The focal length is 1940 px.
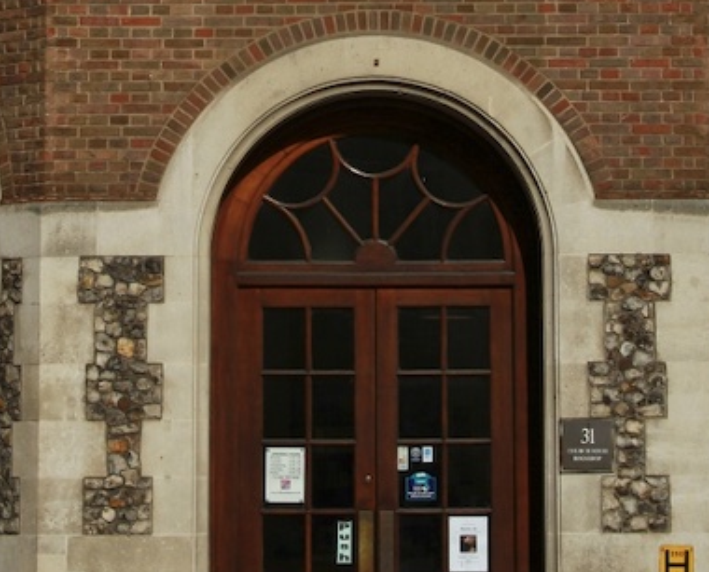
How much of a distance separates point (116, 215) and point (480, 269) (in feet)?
7.69

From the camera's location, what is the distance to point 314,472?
12309mm

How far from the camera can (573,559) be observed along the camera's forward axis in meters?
11.9

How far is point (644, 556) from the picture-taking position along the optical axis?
11.9 meters

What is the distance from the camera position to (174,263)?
39.6ft

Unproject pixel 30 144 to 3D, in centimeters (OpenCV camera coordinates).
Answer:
(-205, -90, 1228)

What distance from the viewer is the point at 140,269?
1208 cm

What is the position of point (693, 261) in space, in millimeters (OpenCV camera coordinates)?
(2099, -150, 12081)

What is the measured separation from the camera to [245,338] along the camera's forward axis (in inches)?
488

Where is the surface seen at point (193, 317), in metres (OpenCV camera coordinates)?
(-1.00, 0.20, 12.06)

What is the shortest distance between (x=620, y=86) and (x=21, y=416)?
427 centimetres

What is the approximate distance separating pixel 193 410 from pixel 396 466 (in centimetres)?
135

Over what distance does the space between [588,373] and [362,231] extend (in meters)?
1.73

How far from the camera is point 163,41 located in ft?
40.1

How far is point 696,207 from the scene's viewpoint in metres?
12.1

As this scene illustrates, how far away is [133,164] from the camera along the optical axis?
12163mm

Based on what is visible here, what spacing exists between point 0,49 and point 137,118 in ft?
3.51

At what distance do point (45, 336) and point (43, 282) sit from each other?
342 millimetres
